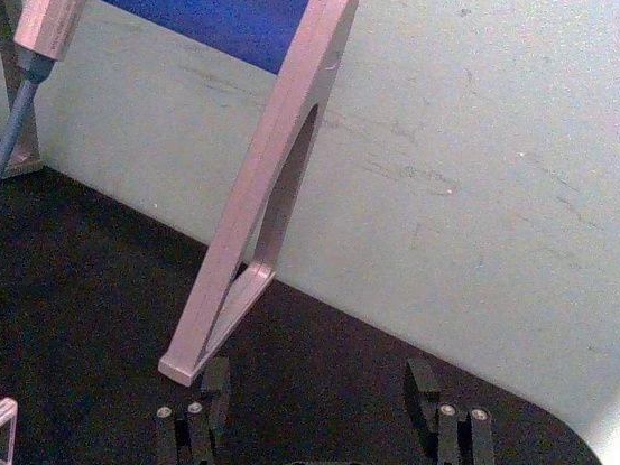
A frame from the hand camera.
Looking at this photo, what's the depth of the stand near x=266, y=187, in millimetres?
265 millimetres
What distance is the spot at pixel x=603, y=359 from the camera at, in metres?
0.400 metres
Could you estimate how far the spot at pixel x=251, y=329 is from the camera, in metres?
0.366 metres
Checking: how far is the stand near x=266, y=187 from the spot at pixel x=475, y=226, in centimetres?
21.2 centimetres
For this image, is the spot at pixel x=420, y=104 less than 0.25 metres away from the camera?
nope
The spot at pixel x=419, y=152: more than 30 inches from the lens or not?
nope
